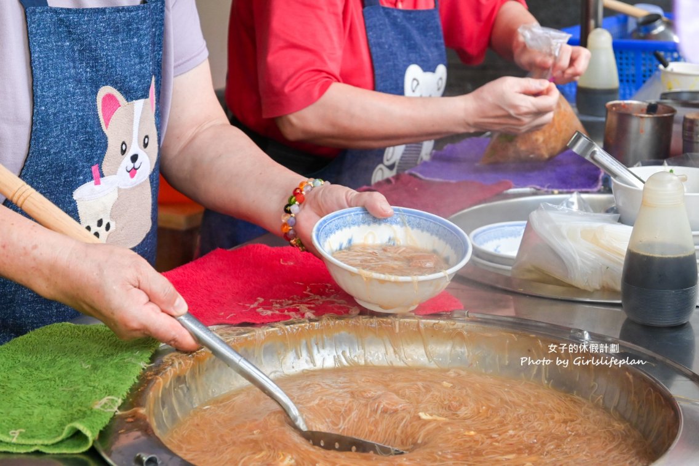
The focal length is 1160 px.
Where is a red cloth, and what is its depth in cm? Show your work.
Location: (268, 286)
Edges: (163, 273), (461, 305)
Span in the image = sqrt((461 - 163)^2 + (305 - 273)^2) = 300 px
Actual span: about 30.2 cm
Depth = focal length * actual span / span in the image = 1160 * 30.2 / 300 = 116.8 cm
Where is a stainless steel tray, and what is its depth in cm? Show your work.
Location: (522, 213)
Edges: (451, 216), (620, 295)
Span in the image = sqrt((620 - 451)^2 + (295 - 216)^2) = 187 px
Actual span: about 22.3 cm
Depth = focal length * actual span / span in the image = 1160 * 22.3 / 187 = 138.3 cm
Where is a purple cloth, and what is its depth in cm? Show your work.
Location: (514, 173)
Edges: (409, 170), (600, 177)
Span in the image = sqrt((600 - 409)^2 + (177 - 170)^2) = 191 px
Actual span: about 26.7 cm
Depth = focal length * actual span / span in the image = 1160 * 26.7 / 191 = 162.2 cm
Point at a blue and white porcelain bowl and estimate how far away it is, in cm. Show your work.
Location: (390, 234)
Edges: (313, 245), (467, 260)
Span in the image = sqrt((467 - 313)^2 + (260 - 245)^2) = 155 px
Actual span: about 15.1 cm
Depth = focal length * actual span / span in the image = 1160 * 15.1 / 155 = 113.0 cm
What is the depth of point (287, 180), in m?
1.267
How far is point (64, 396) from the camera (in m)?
0.946
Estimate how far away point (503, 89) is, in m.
1.568
